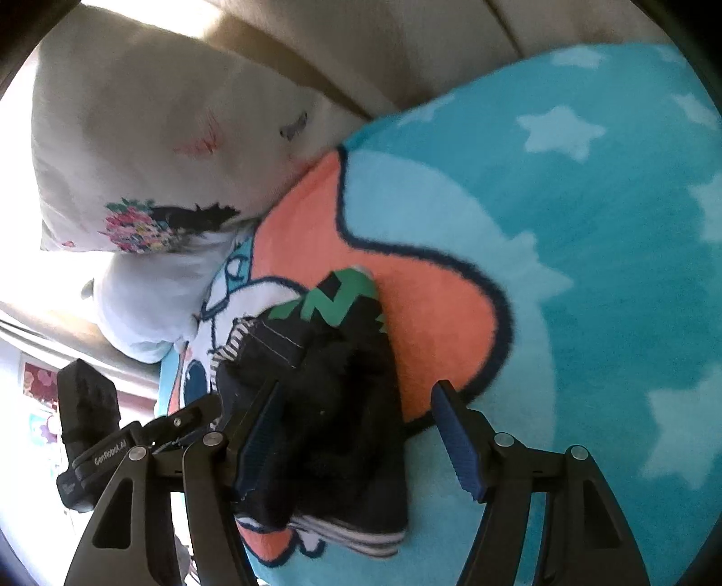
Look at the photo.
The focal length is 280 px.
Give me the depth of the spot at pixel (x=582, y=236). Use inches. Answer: 3.7
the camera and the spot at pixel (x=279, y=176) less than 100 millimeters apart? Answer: No.
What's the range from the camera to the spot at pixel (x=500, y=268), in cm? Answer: 12.0
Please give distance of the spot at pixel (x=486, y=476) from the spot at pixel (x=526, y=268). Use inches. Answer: 3.7
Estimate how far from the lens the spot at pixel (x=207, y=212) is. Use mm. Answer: 227
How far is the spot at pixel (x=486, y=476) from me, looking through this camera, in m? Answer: 0.061
